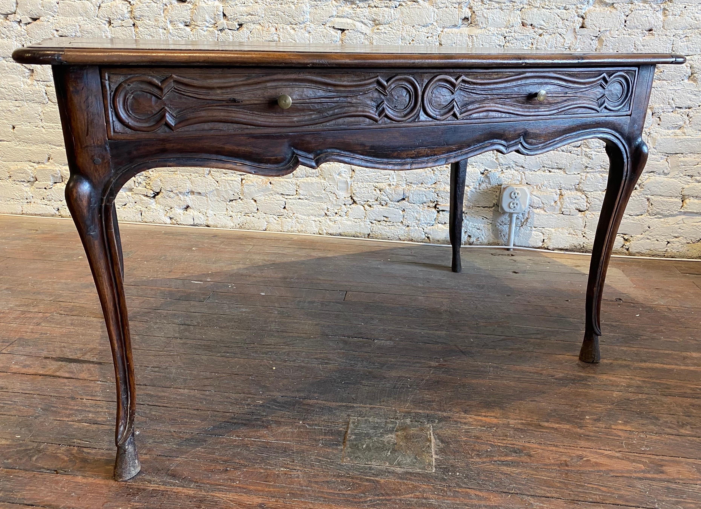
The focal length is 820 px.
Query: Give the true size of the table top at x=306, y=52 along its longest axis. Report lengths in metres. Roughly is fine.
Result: It's about 1.4 m long.
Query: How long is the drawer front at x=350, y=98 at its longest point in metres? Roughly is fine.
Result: Looks like 1.1 m.
